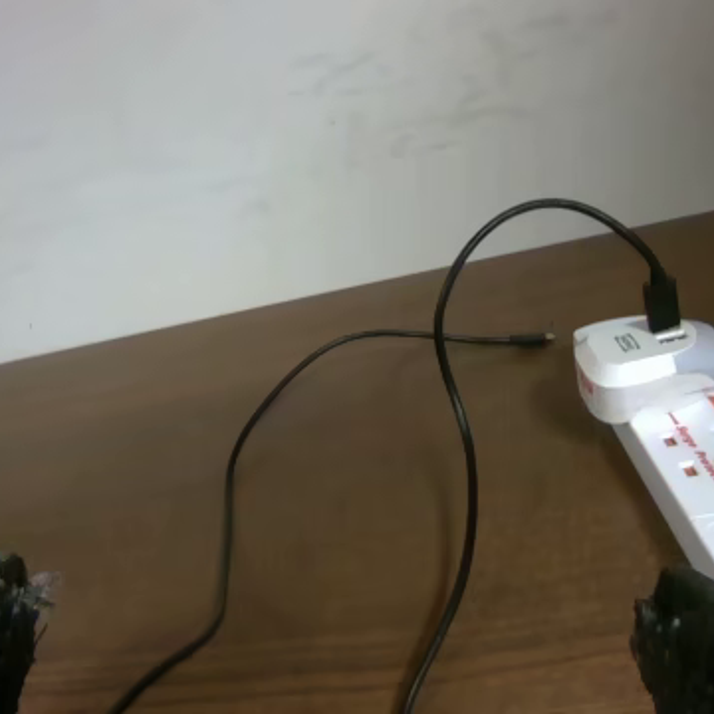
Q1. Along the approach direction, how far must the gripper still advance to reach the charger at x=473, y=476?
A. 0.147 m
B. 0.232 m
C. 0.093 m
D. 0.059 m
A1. B

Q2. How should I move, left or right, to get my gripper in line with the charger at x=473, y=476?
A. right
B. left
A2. A

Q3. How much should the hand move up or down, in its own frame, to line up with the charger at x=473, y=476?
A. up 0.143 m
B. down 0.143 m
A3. B

